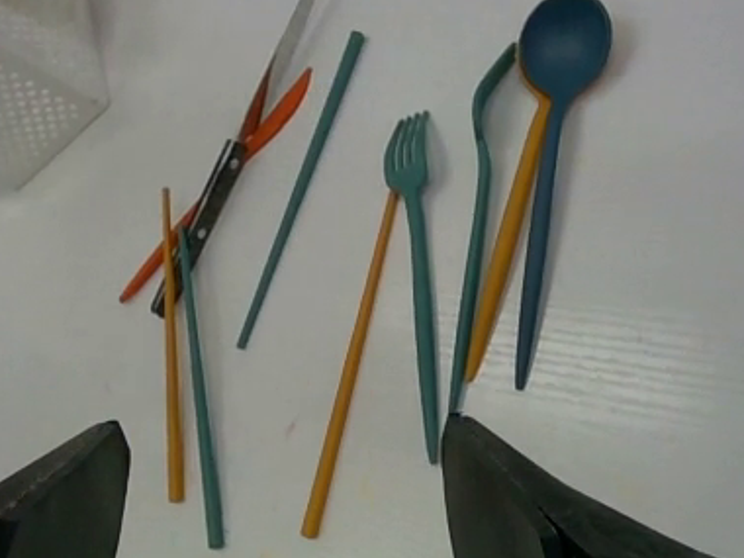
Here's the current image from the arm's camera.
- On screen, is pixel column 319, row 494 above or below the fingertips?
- Below.
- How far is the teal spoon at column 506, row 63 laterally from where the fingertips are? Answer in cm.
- Right by 9.8 cm.
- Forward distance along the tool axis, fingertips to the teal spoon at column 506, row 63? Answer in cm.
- 24.8 cm.
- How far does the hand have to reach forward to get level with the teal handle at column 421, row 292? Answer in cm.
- 17.0 cm.
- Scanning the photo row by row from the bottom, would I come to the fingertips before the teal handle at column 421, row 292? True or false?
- True.
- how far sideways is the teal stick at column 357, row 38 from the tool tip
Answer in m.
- Right by 0.032 m.
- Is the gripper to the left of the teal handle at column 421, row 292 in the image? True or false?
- True.
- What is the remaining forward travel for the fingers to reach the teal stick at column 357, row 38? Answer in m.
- 0.315 m.
